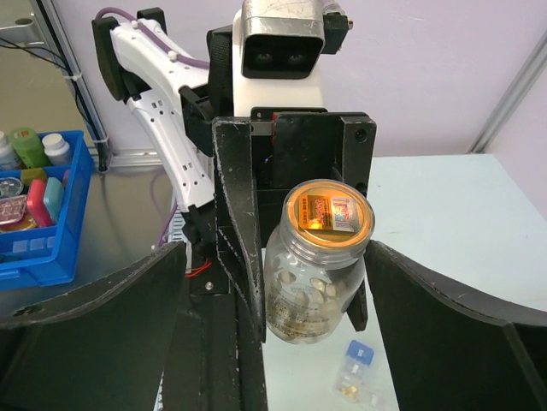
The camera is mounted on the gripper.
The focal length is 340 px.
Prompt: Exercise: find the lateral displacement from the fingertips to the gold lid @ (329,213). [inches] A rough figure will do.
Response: right 1 inch

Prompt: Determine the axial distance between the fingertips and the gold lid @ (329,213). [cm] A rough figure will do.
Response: about 1 centimetre

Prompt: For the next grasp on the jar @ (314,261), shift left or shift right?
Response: right

